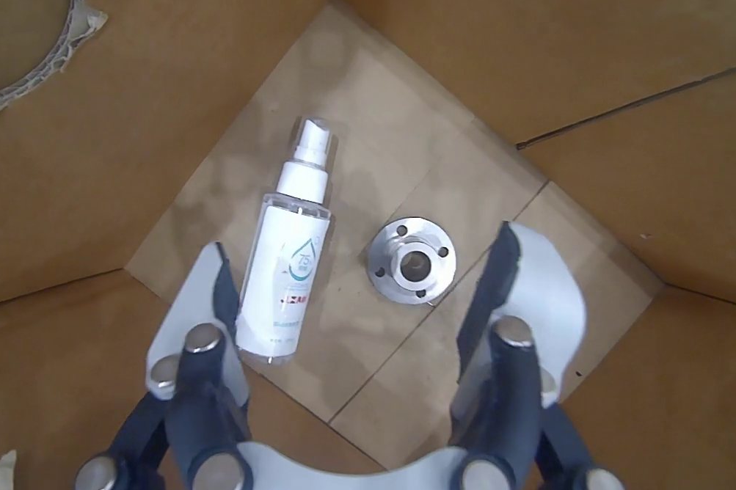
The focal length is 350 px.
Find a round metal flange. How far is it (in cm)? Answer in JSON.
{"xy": [410, 263], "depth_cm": 22.0}
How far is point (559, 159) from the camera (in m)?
0.19
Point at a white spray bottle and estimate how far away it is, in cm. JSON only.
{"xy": [293, 223], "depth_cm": 18.2}
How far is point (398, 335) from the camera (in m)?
0.23
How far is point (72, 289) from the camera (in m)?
0.18
